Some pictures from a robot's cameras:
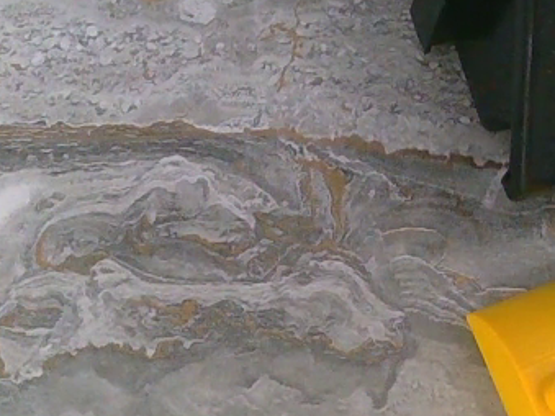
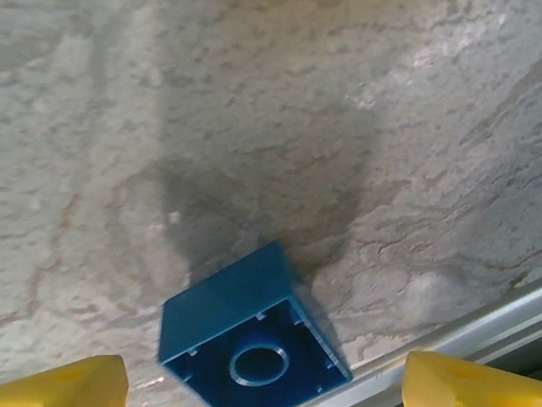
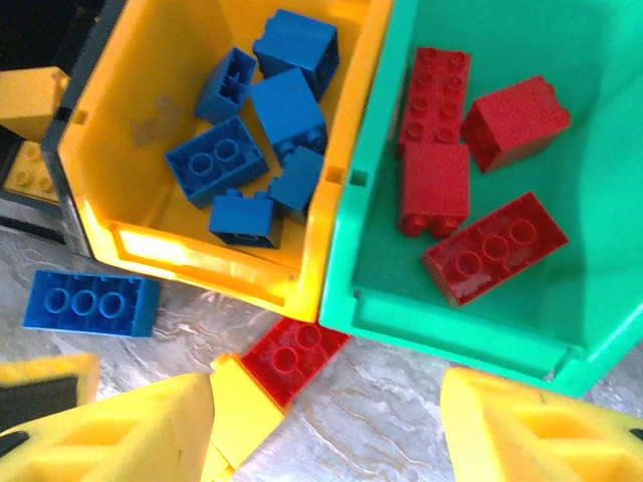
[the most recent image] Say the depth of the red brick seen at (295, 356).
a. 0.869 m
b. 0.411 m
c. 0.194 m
c.
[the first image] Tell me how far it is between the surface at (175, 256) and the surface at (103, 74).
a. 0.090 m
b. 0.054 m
b.
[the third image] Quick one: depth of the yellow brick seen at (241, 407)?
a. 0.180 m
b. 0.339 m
a.
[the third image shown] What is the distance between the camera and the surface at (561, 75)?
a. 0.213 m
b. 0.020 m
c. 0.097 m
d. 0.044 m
a.
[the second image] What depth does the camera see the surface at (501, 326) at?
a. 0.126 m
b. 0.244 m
a.
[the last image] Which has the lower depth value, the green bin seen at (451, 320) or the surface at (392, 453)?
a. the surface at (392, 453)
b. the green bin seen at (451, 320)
b.
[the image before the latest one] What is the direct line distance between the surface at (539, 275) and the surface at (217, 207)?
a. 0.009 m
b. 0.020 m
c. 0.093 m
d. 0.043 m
c.
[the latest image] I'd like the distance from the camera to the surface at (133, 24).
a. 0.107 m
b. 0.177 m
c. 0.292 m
b.
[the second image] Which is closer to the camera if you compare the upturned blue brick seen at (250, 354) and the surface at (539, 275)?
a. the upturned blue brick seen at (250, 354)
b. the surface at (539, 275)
a.
